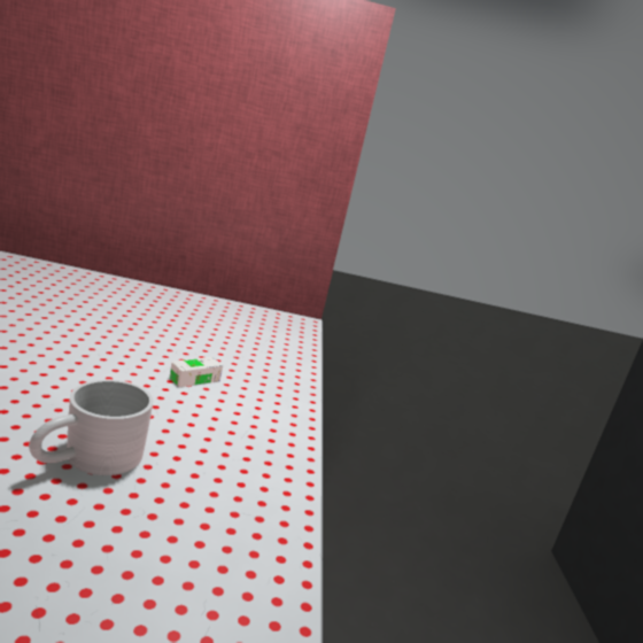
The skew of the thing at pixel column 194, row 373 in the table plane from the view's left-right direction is 41 deg.
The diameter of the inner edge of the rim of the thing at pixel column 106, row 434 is 2.7in.
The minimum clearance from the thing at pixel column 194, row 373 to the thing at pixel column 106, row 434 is 5.2in.
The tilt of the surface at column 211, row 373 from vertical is 1 deg.
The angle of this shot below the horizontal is 19 deg.
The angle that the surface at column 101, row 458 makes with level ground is 87 deg.
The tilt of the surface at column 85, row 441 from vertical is 2 deg.
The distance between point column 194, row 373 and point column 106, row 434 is 8.6in.
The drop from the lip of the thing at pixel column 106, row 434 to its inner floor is 2.3in.
